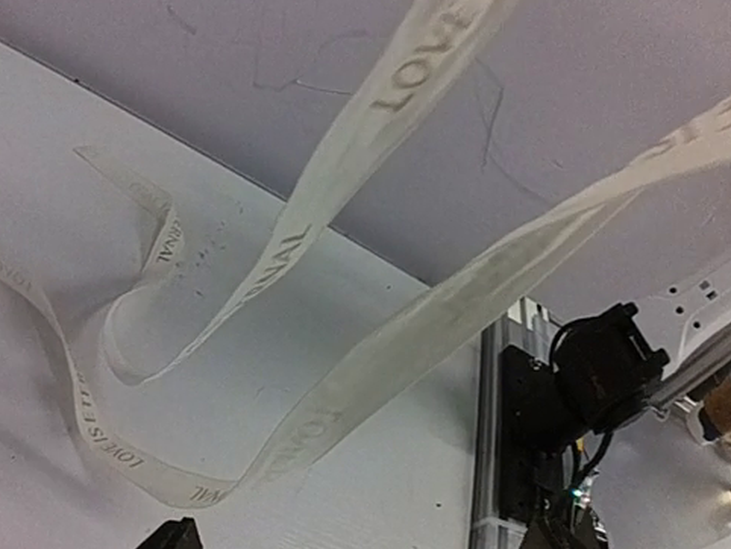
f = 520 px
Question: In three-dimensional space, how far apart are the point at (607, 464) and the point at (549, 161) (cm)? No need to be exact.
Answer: 33

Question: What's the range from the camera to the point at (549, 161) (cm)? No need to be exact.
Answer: 49

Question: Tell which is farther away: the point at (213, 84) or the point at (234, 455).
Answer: point at (213, 84)

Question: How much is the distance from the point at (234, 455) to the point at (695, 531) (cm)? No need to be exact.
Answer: 55

